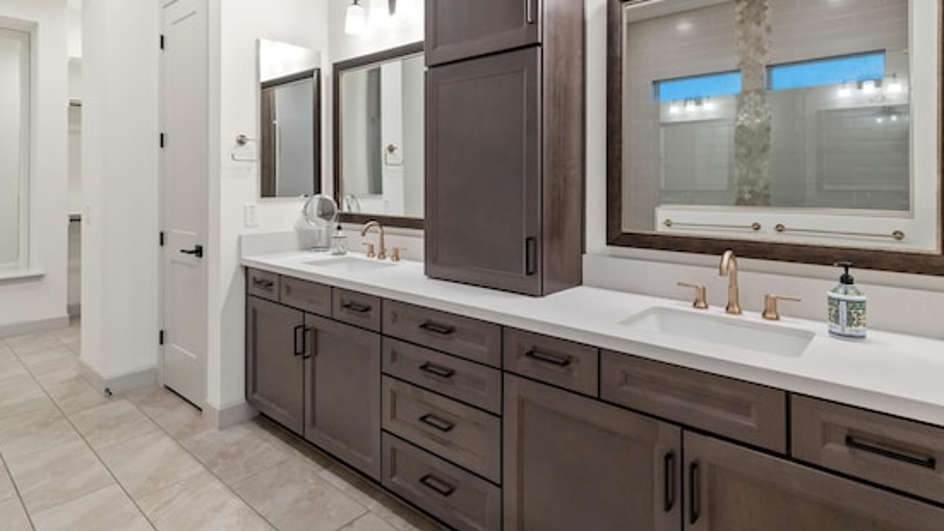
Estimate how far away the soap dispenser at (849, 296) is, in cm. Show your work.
Endpoints: (847, 262), (846, 338)
Actual size ≈ 20.4 cm
Size in the image = √((847 − 846)² + (338 − 262)²) = 76 px
Focal length ≈ 530 px
Depth = focal length × actual size ÷ size in the image = 530 × 20.4 ÷ 76 = 142.3 cm
